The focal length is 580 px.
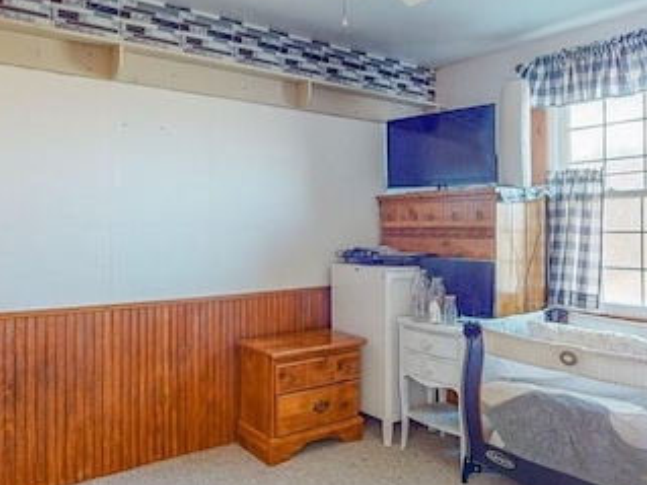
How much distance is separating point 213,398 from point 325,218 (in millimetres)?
1334

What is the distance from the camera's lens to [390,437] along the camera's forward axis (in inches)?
132

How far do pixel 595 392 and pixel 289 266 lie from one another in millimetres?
1868

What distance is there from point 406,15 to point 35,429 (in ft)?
9.46

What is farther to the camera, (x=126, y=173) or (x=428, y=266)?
(x=428, y=266)

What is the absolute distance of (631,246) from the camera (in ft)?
10.7

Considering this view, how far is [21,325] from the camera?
2.69 m

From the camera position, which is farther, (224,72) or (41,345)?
(224,72)

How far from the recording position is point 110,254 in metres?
2.96

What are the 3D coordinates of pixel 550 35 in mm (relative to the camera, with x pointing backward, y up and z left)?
(-3547, 1262, -1374)

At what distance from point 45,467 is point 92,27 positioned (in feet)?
7.09

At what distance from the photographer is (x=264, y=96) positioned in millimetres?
3493

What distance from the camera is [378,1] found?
3074mm

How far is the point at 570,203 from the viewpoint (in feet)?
11.1

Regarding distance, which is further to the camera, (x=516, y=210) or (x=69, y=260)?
(x=516, y=210)

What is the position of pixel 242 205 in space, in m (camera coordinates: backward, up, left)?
(-3.44, 0.22, 0.49)

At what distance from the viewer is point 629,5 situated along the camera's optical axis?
121 inches

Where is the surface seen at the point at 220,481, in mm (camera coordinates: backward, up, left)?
(-2881, -1176, 515)

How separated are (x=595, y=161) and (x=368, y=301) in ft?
5.11

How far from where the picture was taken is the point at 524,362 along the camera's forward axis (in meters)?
2.58

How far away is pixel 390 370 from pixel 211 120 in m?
1.76
